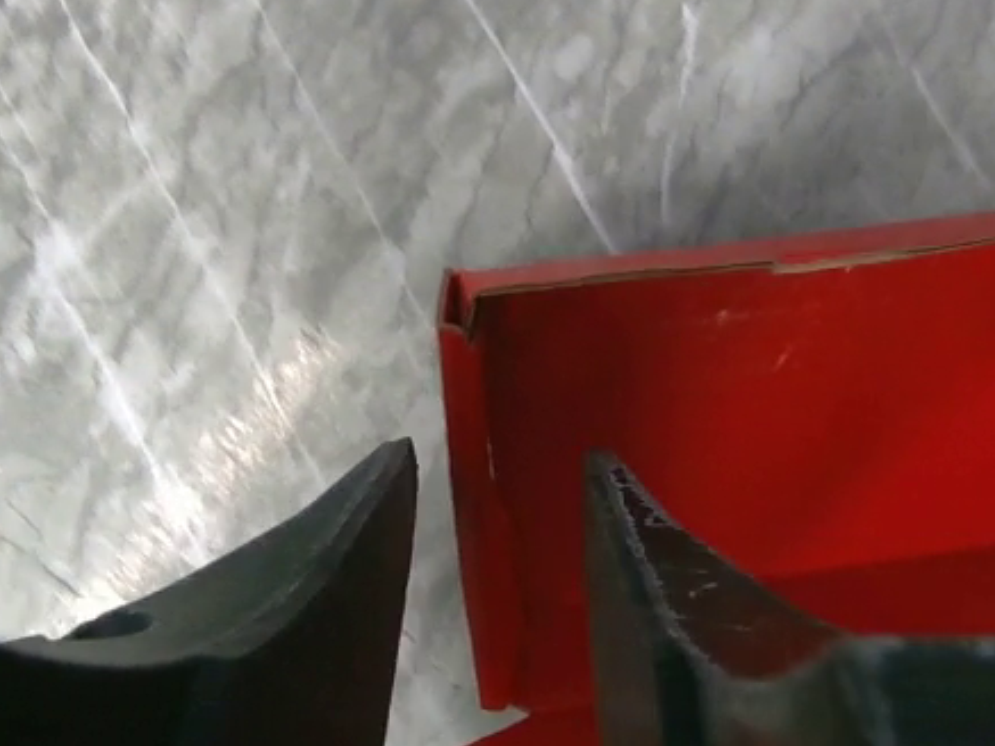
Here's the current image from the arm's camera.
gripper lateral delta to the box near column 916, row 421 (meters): right: 0.08
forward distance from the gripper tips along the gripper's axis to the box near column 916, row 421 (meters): 0.03
